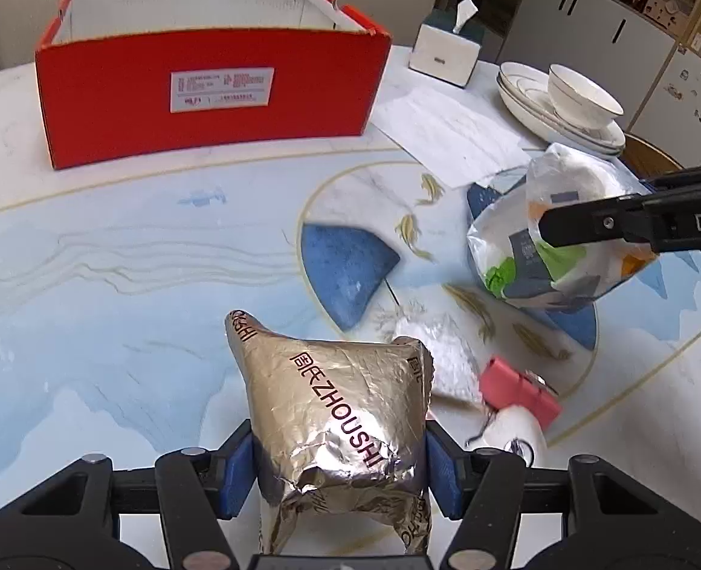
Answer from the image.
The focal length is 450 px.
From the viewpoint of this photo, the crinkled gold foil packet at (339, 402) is 132 mm away.
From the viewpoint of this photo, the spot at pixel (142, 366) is 220 mm away.
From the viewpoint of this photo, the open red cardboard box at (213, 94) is 320 mm away.
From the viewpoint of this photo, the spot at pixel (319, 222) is 324 mm away.
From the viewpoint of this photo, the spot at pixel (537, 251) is 223 mm away.
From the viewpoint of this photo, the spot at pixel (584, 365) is 294 mm away.
